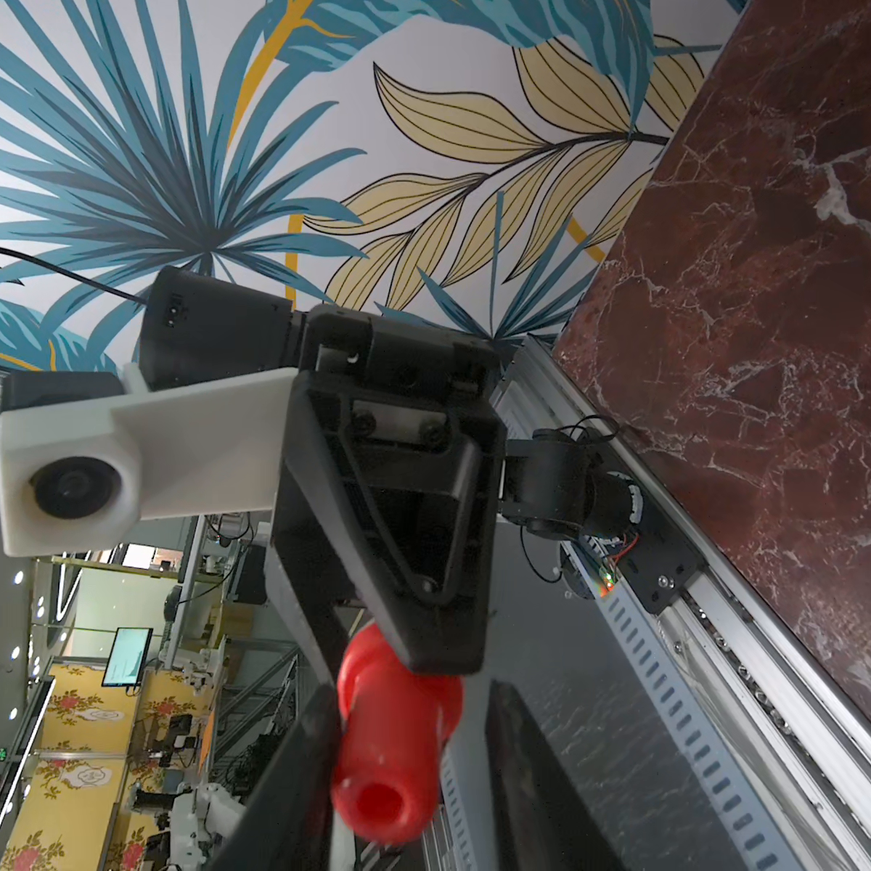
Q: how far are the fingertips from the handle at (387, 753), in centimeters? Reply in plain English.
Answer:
The straight-line distance between the gripper tips and the handle at (387, 753) is 1.9 centimeters.
